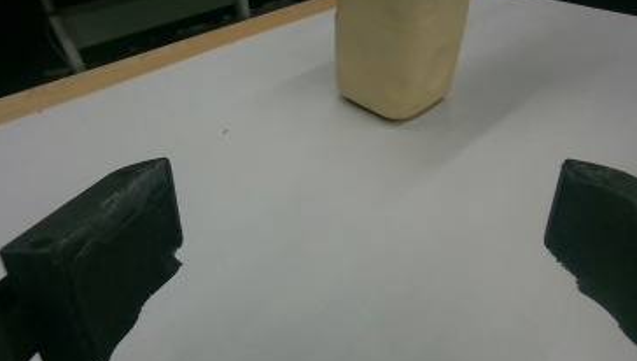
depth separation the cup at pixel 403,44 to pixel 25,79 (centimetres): 107
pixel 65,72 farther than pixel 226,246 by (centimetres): 118
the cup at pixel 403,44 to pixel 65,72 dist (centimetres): 153
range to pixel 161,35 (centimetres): 153
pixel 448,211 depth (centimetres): 24
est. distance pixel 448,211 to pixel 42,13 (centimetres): 152
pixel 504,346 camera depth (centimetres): 17
